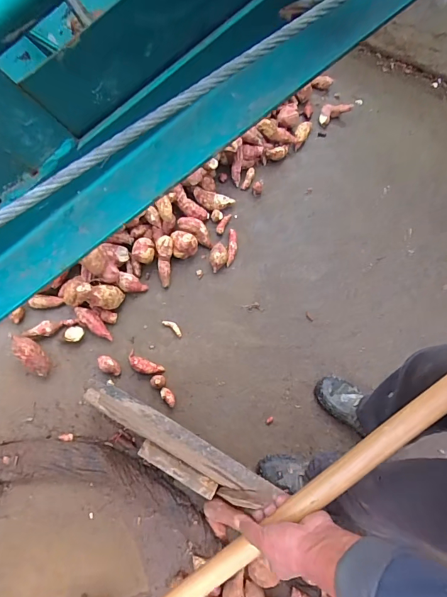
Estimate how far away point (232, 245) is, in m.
1.418
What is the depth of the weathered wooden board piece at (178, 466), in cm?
105.5
